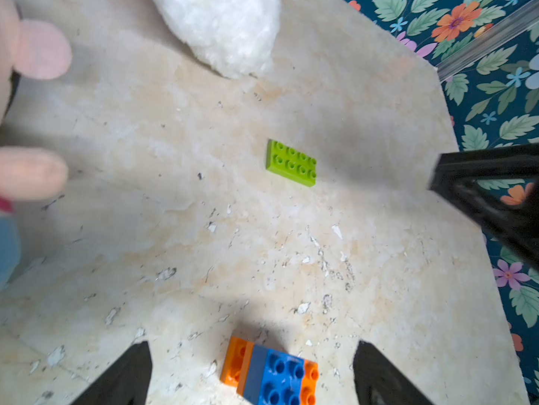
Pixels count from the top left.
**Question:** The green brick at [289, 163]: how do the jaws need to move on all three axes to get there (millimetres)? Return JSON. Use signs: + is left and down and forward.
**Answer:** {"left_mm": -37, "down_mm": -9, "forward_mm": 207}

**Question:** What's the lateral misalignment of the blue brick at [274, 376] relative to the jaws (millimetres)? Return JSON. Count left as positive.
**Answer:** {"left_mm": -12}

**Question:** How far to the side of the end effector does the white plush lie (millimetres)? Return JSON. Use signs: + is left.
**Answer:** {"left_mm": 23}

